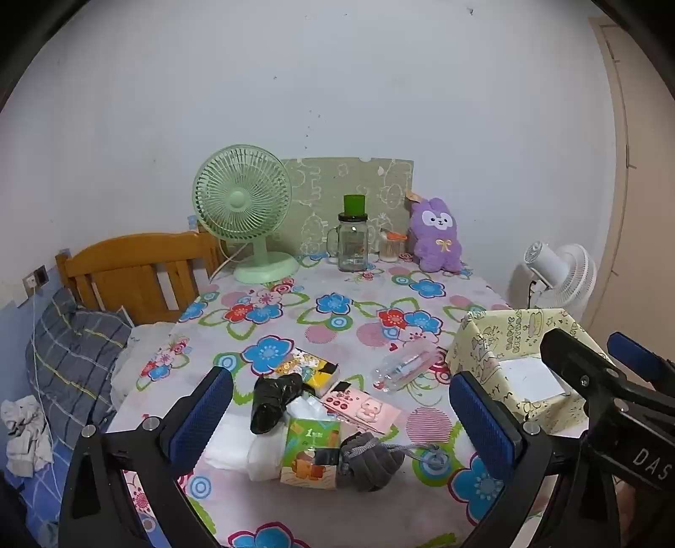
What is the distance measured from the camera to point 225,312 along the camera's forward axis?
0.489m

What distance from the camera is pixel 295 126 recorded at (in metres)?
0.591

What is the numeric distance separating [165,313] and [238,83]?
81.5 centimetres

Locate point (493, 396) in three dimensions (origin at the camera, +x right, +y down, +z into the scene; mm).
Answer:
(148, 99, 204)

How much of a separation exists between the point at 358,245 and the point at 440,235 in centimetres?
22.0

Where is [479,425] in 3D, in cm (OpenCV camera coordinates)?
(5.0, 4.7, 7.5)

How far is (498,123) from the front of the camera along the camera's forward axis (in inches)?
22.69

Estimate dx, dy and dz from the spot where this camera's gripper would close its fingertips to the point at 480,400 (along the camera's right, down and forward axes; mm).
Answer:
(52, 4, -51)

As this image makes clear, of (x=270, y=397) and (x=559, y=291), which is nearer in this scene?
(x=270, y=397)

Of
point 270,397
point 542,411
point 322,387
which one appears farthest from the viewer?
point 322,387

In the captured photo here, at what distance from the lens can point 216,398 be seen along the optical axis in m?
0.089

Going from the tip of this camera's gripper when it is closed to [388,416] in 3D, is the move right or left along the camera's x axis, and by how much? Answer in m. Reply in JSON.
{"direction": "right", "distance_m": 0.056}

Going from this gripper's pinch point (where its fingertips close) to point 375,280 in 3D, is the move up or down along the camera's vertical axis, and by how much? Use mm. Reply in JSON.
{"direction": "up", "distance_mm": 66}

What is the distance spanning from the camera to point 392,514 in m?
0.175

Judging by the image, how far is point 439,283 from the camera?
589 mm

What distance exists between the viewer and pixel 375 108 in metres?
0.575

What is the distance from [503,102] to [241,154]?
0.810 m

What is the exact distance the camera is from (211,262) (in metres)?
0.720

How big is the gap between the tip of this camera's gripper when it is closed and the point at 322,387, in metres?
0.195

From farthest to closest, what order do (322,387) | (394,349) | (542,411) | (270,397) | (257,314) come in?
(257,314)
(394,349)
(322,387)
(270,397)
(542,411)

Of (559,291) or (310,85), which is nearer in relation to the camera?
(310,85)

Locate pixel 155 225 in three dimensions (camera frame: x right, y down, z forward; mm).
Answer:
(-612, -230, 681)

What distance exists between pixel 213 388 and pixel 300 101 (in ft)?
2.403

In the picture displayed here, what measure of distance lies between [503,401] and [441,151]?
27.45 inches

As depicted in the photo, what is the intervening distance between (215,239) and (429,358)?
2.113 ft

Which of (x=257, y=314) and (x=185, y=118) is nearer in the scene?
(x=257, y=314)

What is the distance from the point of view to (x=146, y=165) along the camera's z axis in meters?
0.583
